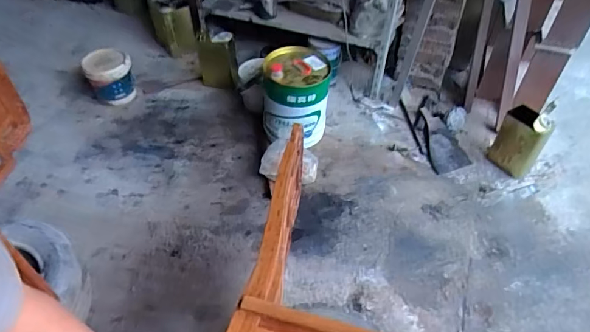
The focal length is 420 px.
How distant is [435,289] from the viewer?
1.34 metres

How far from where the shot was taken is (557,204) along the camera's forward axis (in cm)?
152.3

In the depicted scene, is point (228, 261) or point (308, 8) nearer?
point (228, 261)

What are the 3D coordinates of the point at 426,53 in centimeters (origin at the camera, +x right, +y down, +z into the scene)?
(55.0, -47.3, 174.4)

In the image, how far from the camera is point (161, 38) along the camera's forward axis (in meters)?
2.23

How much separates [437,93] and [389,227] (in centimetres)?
73.2

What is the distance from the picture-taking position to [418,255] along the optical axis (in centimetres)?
141.5

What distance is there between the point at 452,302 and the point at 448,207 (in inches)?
14.16

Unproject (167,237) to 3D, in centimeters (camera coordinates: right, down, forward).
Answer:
(-44.6, 25.0, 145.7)

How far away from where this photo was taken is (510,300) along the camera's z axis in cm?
130.7

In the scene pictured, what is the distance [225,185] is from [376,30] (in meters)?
0.84

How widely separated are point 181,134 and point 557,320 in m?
1.52

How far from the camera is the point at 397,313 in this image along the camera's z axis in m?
1.29

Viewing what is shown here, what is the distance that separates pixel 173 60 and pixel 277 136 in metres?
0.86

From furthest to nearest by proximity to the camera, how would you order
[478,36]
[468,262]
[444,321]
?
[478,36], [468,262], [444,321]

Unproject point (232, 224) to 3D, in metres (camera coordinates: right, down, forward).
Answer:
(-0.225, 0.208, 1.486)

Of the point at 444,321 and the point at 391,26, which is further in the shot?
the point at 391,26

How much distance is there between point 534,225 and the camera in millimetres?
1474

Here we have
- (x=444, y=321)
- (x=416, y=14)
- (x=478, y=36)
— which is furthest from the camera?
(x=478, y=36)

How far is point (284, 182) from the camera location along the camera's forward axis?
93.6cm

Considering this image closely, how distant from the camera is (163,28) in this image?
2.17 metres

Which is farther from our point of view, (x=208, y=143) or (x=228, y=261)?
(x=208, y=143)

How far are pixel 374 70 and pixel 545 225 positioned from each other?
0.90 metres
